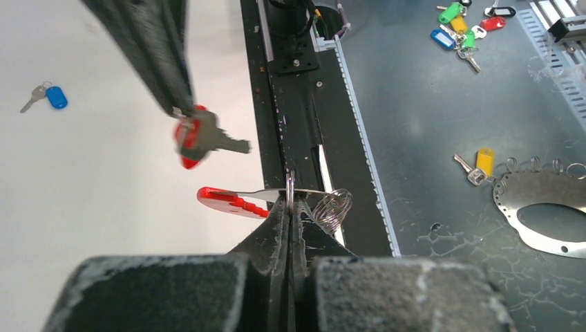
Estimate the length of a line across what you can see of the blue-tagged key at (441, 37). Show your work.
Physical span ≈ 4.7 cm
Edge pixels: (432, 30), (453, 47)
Span in the image = sqrt((453 - 432)^2 + (47 - 30)^2) = 27 px
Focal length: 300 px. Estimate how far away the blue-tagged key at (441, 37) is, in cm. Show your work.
Depth = focal length * physical span / span in the image = 300 * 4.7 / 27 = 52.2 cm
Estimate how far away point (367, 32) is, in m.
0.52
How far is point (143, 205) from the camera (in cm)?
41.5
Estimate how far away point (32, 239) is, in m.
0.40
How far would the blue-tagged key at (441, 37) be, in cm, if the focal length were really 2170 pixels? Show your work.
Depth = focal length * physical span / span in the image = 2170 * 4.7 / 27 = 377.7 cm
